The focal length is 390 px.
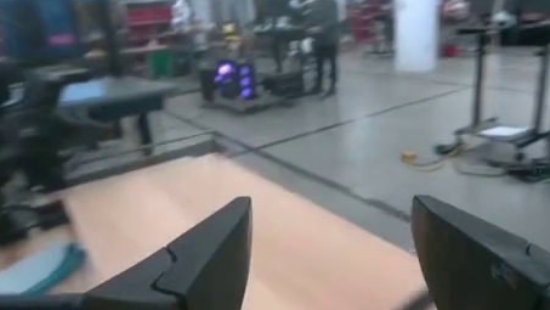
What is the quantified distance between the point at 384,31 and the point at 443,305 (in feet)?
18.249

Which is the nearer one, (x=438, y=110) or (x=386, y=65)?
(x=438, y=110)

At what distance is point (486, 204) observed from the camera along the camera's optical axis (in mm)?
2215

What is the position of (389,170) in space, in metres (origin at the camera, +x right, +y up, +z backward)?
(0.819, -0.112, -2.795)

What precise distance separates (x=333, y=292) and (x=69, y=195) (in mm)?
344

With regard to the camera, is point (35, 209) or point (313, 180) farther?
point (313, 180)

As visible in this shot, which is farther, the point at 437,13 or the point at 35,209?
the point at 437,13

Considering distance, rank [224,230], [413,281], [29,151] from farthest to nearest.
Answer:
[29,151] > [413,281] > [224,230]

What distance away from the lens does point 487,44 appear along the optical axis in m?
2.816

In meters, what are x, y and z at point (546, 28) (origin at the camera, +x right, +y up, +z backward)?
(1.817, 0.843, -2.501)

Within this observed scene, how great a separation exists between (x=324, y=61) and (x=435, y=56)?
1.435 meters

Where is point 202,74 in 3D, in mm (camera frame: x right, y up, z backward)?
(-858, 953, -4697)

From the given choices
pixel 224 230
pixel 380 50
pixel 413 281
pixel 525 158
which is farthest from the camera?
pixel 380 50

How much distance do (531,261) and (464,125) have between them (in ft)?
12.700

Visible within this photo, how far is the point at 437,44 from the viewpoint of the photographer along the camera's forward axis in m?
4.876

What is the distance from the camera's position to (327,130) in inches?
149.17

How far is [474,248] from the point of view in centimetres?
7.4

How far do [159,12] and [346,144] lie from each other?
2905 mm

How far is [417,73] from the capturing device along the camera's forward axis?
5.038 metres

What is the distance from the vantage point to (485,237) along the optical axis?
7.6 centimetres

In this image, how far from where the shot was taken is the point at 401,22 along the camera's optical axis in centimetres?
481.6

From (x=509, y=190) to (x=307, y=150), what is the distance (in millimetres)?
1547

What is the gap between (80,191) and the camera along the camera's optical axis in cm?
47.5
